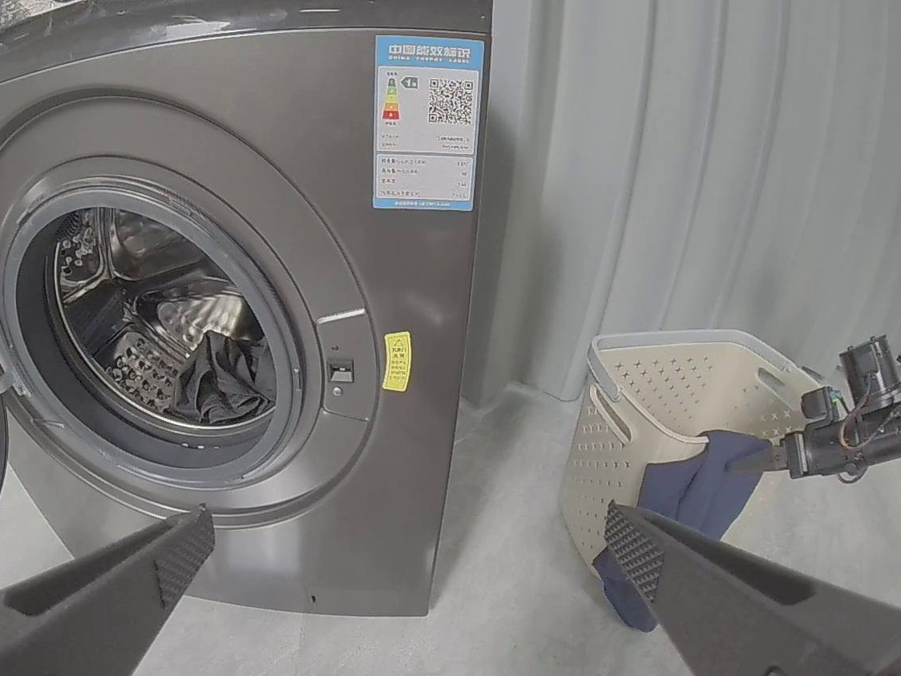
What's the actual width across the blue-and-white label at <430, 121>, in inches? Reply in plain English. I'd say 2.6 inches.
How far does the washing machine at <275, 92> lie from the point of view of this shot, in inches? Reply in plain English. Somewhere near 9.3 inches.
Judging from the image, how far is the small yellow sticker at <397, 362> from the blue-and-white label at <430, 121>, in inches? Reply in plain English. Around 7.0 inches.
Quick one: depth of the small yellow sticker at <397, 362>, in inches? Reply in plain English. Maybe 12.7 inches.
